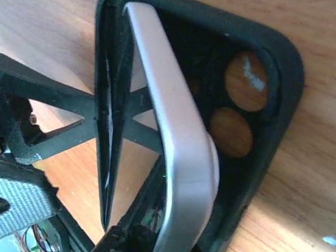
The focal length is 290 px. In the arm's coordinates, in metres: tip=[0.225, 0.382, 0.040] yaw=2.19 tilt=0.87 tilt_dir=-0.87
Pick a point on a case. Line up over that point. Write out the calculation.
Case: at (278, 58)
Where the gripper would land: (208, 194)
Offset right in the image ≈ 0.020 m
Offset up in the image ≈ 0.058 m
Image right, in the arm's axes = (cos(yaw), sin(yaw)) = (cos(2.19), sin(2.19)) = (-0.580, 0.814)
Image up, in the arm's axes = (-sin(yaw), cos(yaw)) = (-0.814, -0.580)
Move = offset right × image right + offset up × image up = 0.020 × (-0.580, 0.814) + 0.058 × (-0.814, -0.580) = (-0.059, -0.017) m
New position = tip + move = (0.225, 0.382) + (-0.059, -0.017) = (0.166, 0.365) m
Distance to move = √((-0.059)² + (-0.017)²) = 0.061 m
Lined up before the move (within 0.02 m)? 0.061 ≥ 0.02, so no
